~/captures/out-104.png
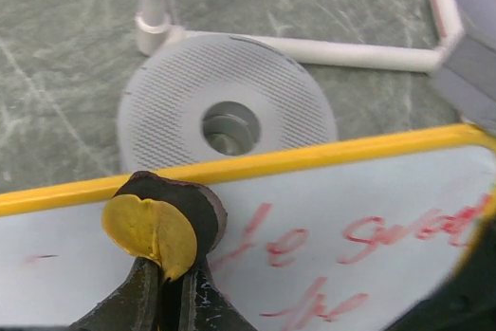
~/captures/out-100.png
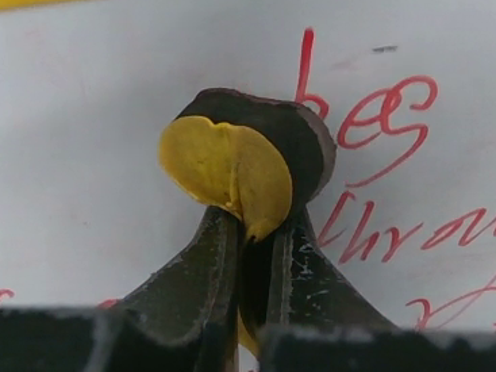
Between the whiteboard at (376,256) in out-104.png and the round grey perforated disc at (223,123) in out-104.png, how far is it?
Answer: About 243 millimetres.
